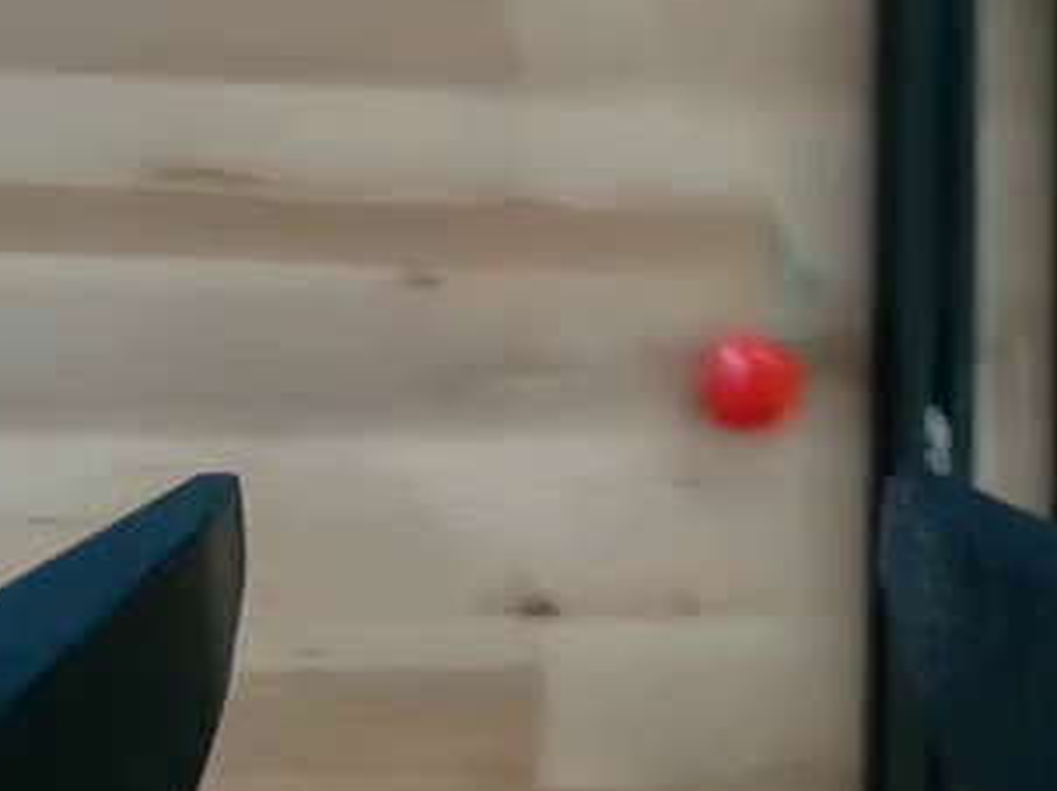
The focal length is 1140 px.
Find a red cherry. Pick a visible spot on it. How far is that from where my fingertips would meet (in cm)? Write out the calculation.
Where the fingertips would meet: at (574, 522), depth ≈ 10.9 cm
Red cherry: at (747, 369), depth ≈ 30.2 cm
Ahead = object depth - fingertip depth = 30.2 - 10.9 = 19.3 cm
Right of the fingertips ≈ 6.4 cm
Down from the fingertips ≈ -0.8 cm
Distance = √(ahead² + right² + down²) = √(19.3² + 6.4² + (-0.8)²) = 20.3 cm
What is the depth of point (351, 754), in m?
0.306
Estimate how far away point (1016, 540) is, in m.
0.088
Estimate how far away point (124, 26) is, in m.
0.298
